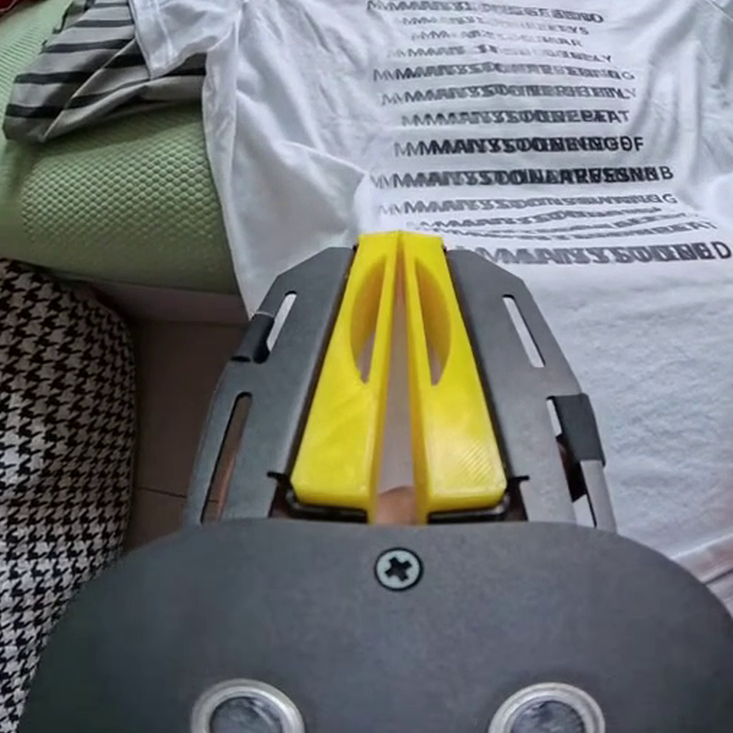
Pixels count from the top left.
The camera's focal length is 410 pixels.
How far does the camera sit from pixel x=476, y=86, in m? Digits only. 0.263
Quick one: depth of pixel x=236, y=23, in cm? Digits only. 25.3
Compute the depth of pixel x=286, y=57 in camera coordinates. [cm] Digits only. 27.2
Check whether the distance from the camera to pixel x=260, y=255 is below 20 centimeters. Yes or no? No.
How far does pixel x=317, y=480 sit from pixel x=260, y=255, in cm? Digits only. 24.5
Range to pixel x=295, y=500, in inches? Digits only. 2.9
